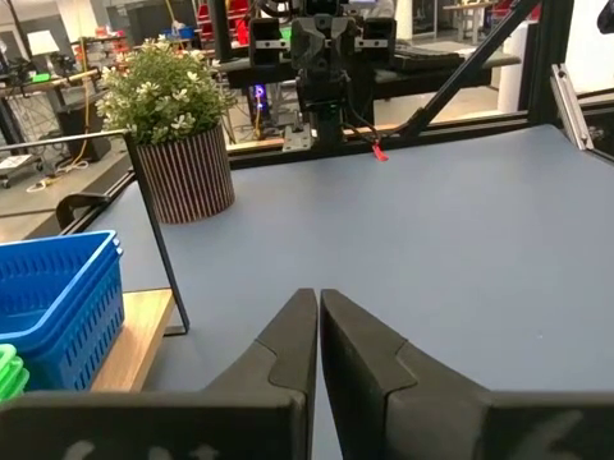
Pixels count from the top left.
Looking from the camera, how much further away is point (x=454, y=162) than point (x=338, y=217)?
[A] 11 centimeters
[B] 20 centimeters
A

Depth-wise, point (x=508, y=162) or point (x=3, y=234): which comes first?
[A] point (x=3, y=234)
[B] point (x=508, y=162)
B

What depth would a depth sensor at the camera report for point (x=230, y=214)?
[A] 54 centimeters
[B] 30 centimeters
A

How far from the camera would you say point (x=69, y=253) is?
[A] 42 centimeters
[B] 30 centimeters
B

